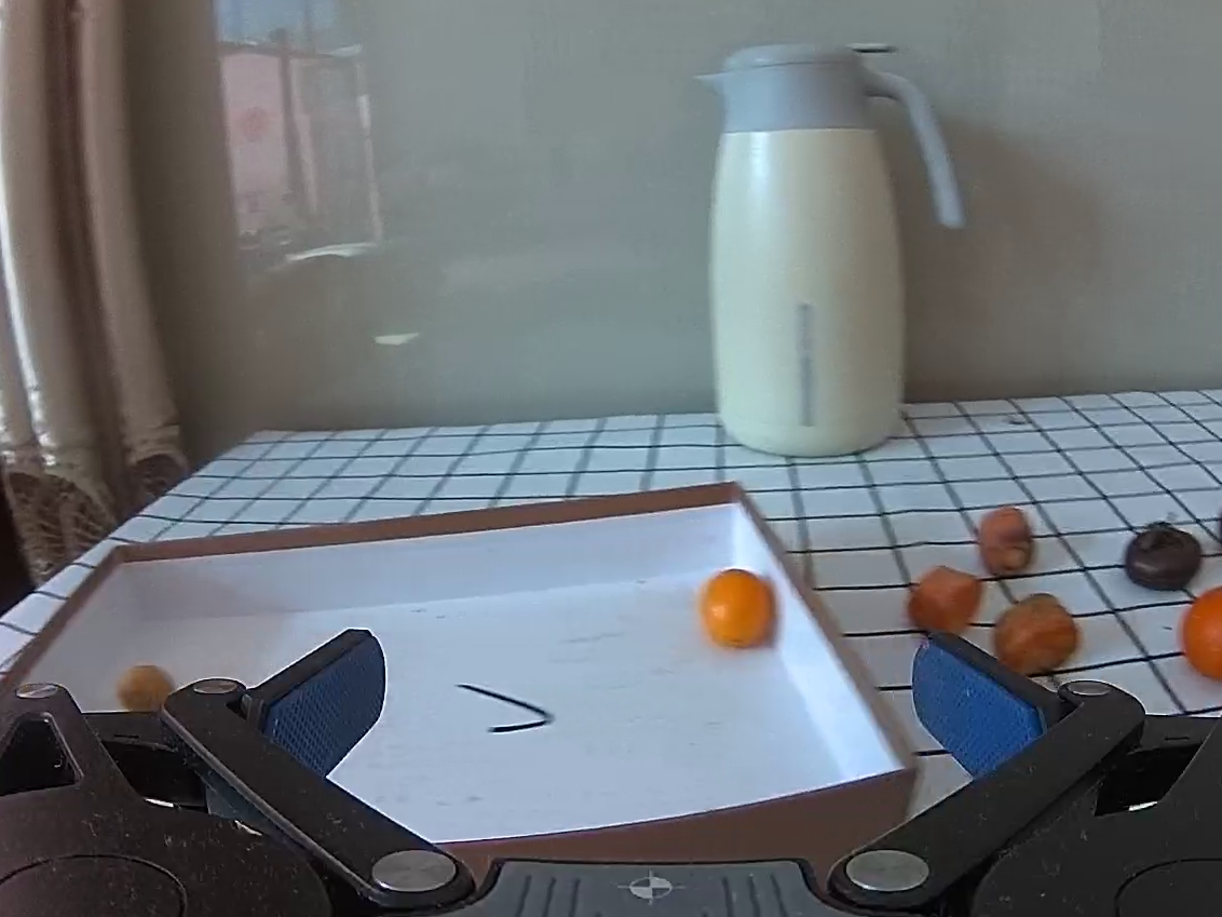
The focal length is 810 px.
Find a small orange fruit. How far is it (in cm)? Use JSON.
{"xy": [733, 602], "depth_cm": 32.8}
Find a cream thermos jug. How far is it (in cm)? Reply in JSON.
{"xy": [804, 226], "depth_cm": 48.6}
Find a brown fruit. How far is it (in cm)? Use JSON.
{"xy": [1032, 635], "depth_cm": 28.5}
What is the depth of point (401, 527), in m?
0.377
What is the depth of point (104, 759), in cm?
6.8
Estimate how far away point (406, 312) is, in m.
0.668
